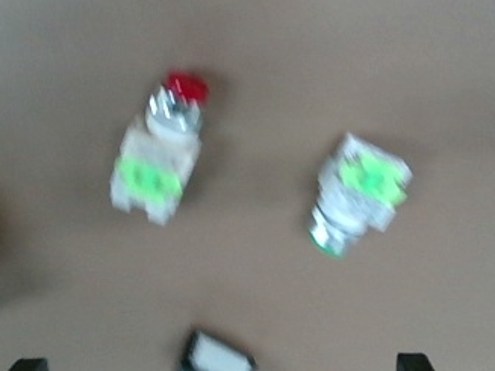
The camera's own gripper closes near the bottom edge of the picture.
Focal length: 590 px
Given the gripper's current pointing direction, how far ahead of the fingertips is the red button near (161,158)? Approx. 0.154 m.
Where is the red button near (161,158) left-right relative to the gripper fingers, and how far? 0.045 m to the left.
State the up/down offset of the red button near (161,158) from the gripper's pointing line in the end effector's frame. 0.043 m up.
